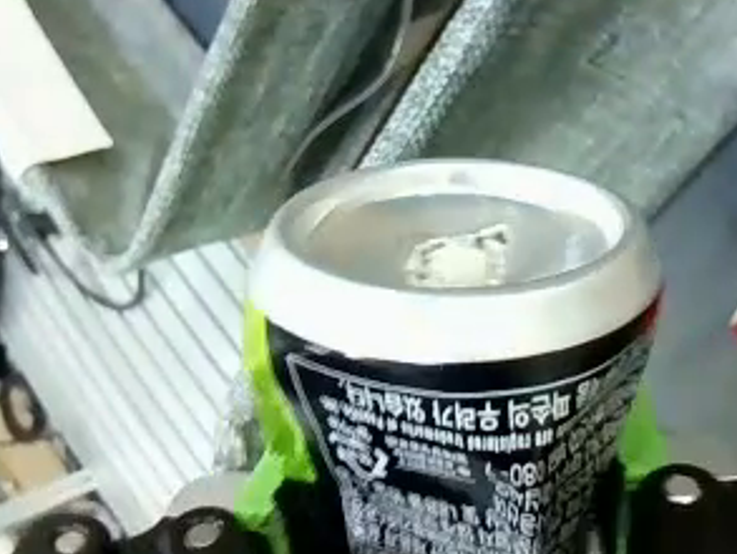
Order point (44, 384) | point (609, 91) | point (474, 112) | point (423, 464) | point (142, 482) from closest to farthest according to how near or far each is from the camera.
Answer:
point (423, 464), point (474, 112), point (609, 91), point (142, 482), point (44, 384)

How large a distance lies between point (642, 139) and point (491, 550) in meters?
0.163

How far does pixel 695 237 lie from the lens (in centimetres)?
25.7

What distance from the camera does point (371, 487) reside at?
111mm

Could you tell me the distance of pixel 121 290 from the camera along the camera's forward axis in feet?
2.374

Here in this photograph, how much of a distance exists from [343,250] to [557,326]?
3.3cm

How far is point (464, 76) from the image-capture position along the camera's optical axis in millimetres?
187

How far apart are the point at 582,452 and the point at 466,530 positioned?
0.017m

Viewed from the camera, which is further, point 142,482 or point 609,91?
point 142,482

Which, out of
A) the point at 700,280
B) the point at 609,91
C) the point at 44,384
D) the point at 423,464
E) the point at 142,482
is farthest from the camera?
the point at 44,384

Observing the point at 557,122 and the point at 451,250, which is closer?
the point at 451,250

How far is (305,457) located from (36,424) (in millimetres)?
840

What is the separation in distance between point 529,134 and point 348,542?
15.0 cm

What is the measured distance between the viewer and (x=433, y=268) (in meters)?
0.117

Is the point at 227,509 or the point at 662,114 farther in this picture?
the point at 662,114

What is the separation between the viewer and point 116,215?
0.327 m

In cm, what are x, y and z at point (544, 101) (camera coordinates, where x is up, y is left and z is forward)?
(4.5, -4.6, 23.2)

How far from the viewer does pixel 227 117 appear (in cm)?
25.5

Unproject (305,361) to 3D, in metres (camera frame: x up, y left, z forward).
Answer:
(-0.010, 0.007, 0.107)

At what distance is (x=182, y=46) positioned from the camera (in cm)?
37.6

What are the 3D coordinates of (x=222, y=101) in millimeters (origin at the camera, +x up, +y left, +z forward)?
(47, 40, 247)

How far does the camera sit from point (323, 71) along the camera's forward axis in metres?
0.269

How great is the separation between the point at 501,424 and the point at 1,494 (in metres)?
0.823
